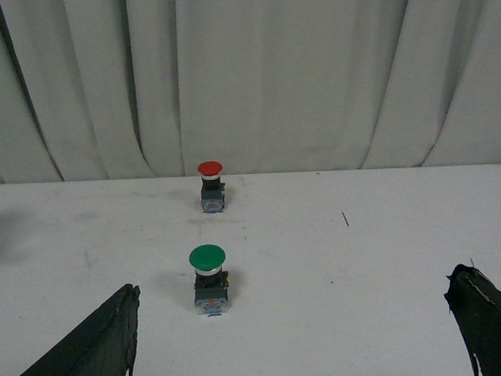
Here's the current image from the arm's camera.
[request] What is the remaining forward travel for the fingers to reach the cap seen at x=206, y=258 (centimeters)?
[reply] Around 23.9 centimeters.
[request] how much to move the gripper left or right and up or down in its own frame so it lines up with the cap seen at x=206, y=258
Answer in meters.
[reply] 0.053 meters left; 0.183 meters down.
